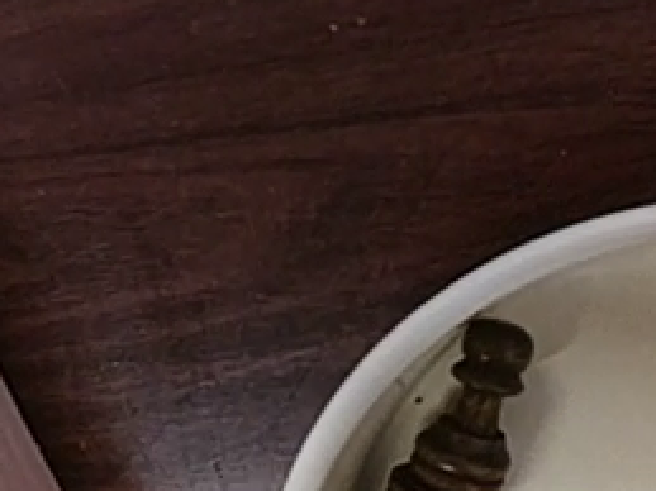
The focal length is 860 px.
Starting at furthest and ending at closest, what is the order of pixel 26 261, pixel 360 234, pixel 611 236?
pixel 26 261 → pixel 360 234 → pixel 611 236

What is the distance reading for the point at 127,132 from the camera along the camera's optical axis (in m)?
0.166

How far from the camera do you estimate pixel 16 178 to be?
175mm

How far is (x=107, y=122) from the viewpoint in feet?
0.550

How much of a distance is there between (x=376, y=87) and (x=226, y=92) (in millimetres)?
29

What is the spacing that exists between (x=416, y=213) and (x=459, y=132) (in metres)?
0.016

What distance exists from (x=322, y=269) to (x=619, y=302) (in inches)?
2.10

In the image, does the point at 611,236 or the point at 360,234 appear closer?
the point at 611,236

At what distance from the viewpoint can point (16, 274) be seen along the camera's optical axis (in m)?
0.175

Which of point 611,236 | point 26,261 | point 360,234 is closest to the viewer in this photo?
point 611,236

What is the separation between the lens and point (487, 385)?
0.127m

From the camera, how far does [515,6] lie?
144 mm

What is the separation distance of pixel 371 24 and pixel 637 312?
69mm

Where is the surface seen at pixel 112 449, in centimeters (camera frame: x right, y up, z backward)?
(-4.4, -4.2, -17.0)

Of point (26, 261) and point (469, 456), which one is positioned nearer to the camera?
point (469, 456)

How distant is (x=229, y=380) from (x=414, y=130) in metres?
0.058

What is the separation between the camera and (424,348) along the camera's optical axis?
114mm

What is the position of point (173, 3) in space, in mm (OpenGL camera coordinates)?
(-31, 47, -163)

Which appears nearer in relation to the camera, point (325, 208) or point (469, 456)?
point (469, 456)

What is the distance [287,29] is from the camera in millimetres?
156

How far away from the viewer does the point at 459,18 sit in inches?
5.79

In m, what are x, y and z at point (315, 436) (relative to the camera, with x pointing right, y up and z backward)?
(-0.002, -0.026, -0.117)

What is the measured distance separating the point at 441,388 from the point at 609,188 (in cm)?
4.5
